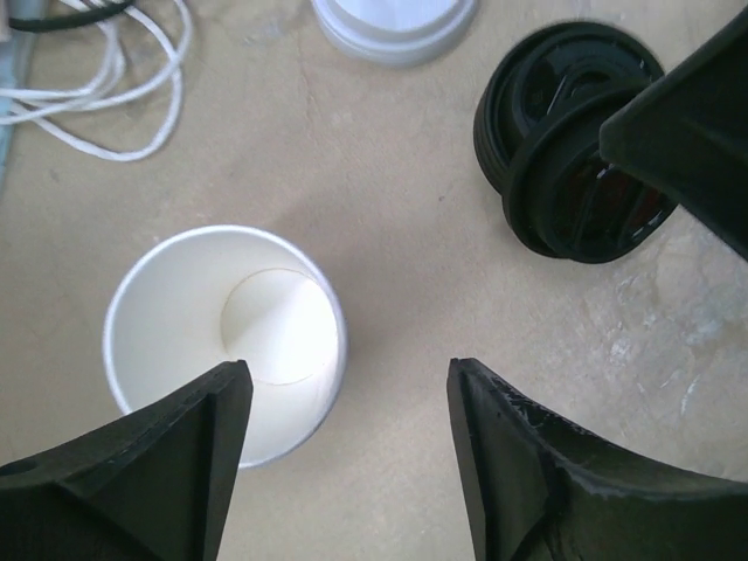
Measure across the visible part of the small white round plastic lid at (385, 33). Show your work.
Physical size ≈ 7.2 cm
Edges: (325, 33), (463, 33)
Size in the image = 463 - 325 = 138 px
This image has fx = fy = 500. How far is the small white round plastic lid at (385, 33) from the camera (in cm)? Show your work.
Distance = focal length · physical size / size in the image = 500 · 7.2 / 138 = 26.1 cm
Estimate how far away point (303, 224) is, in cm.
27.0
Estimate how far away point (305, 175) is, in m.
0.270
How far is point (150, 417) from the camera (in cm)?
9.6
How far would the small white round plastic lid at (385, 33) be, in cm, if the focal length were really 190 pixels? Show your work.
Distance = focal length · physical size / size in the image = 190 · 7.2 / 138 = 9.9 cm
